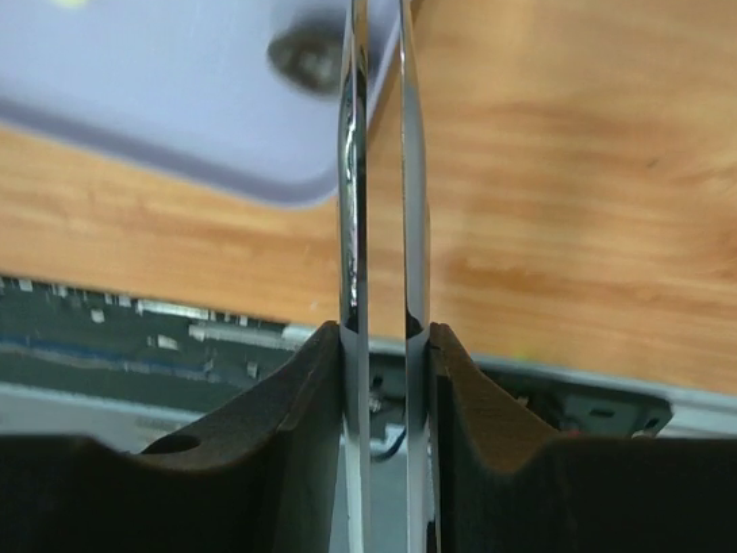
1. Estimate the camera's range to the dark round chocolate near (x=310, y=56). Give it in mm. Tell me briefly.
207 millimetres from the camera.
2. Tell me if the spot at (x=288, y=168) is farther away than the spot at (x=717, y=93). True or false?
True.
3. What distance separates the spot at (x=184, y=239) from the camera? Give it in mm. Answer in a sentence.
It's roughly 312 millimetres from the lens.
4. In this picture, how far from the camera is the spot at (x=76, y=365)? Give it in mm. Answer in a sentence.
The spot at (x=76, y=365) sits about 410 millimetres away.
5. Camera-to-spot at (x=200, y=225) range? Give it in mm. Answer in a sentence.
It's about 303 millimetres away.
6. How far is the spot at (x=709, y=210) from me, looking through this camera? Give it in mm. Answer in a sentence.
It's roughly 253 millimetres from the lens.
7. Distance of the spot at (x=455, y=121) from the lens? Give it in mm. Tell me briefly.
239 millimetres, roughly.
